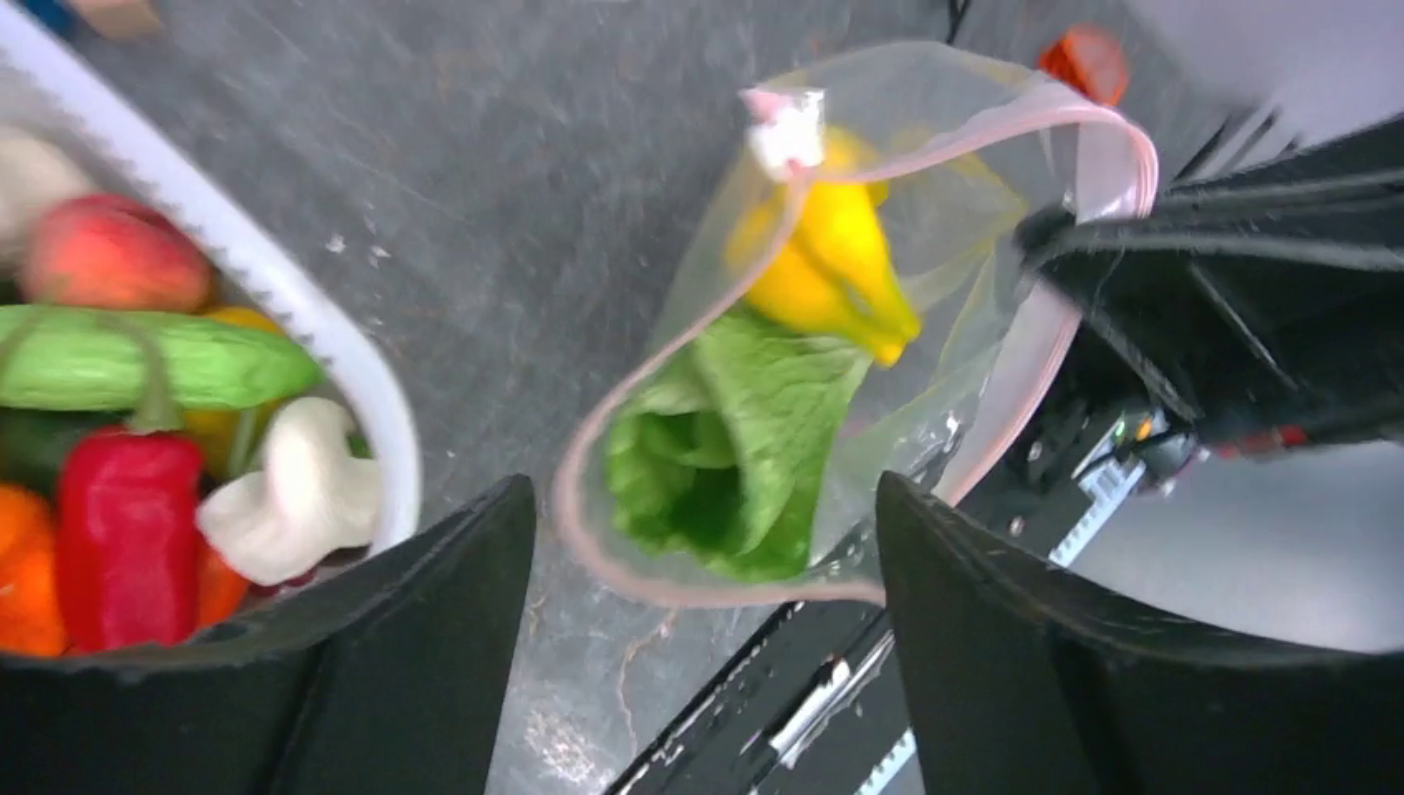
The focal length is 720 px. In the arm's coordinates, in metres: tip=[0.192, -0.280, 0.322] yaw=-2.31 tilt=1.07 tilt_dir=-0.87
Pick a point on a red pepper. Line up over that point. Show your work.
Red pepper: pixel (129, 479)
Spot straight below the gripper: (599, 511)
Gap right in the image ≈ -0.195 m
Gap up in the image ≈ 0.012 m
Image right, in the arm's axes = (cos(yaw), sin(yaw)) = (cos(-2.31), sin(-2.31)) = (-0.674, -0.739)
Image up, in the arm's axes = (-sin(yaw), cos(yaw)) = (0.739, -0.674)
Move = gap right · image right + gap up · image up = -0.195 · (-0.674, -0.739) + 0.012 · (0.739, -0.674) = (0.140, 0.136) m
Target = tip + move = (0.192, -0.280) + (0.140, 0.136) = (0.332, -0.144) m
Length of the move = √(0.140² + 0.136²) = 0.195 m
Lined up to begin with (within 0.02 m)? 0.195 ≥ 0.02, so no
